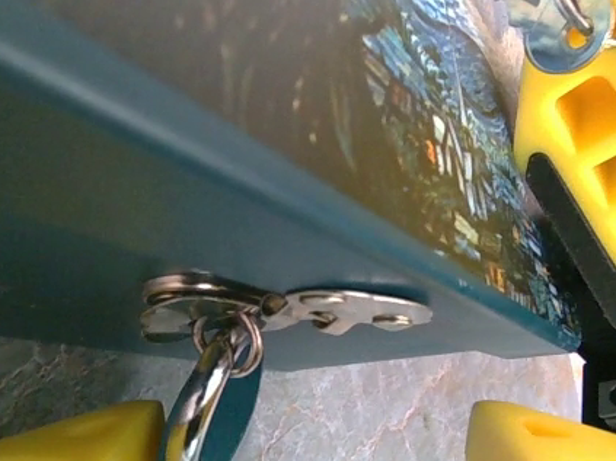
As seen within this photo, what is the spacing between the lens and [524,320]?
0.292ft

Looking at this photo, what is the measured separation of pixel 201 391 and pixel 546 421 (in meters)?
0.05

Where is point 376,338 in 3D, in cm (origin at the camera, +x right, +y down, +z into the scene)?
(1.2, 1.8, 9.7)

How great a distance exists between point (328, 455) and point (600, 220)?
0.343 feet

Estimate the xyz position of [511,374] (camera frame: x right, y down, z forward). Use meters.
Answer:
(0.122, 0.086, 0.344)

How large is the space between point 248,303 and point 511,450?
40 mm

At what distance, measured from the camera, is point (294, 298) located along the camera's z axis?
7.3cm

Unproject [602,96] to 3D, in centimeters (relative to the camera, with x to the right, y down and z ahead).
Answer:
(5.0, -2.3, 9.7)

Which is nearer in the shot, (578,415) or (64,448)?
(64,448)

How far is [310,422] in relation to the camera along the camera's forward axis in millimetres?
162

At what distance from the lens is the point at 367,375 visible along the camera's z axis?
0.20 metres

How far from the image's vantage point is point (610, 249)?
0.325 feet

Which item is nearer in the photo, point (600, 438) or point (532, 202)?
point (600, 438)

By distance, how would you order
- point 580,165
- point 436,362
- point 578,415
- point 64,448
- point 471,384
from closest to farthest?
1. point 64,448
2. point 580,165
3. point 436,362
4. point 471,384
5. point 578,415

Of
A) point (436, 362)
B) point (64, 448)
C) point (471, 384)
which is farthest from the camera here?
point (471, 384)

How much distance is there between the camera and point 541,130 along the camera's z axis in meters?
0.10

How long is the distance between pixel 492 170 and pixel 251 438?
0.291 ft

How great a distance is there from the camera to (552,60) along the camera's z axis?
0.09 m

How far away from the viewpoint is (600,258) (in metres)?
0.10

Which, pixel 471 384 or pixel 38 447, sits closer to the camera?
pixel 38 447

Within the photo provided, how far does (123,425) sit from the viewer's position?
8.1 centimetres
